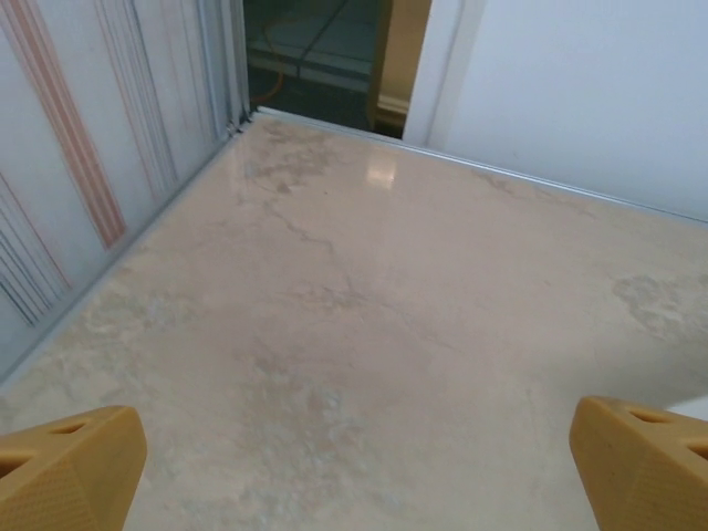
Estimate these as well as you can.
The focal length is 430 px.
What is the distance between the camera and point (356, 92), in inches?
about 89.3 in
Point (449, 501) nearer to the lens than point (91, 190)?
yes
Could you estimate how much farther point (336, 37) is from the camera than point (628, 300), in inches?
about 85.9 in
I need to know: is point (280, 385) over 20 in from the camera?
no
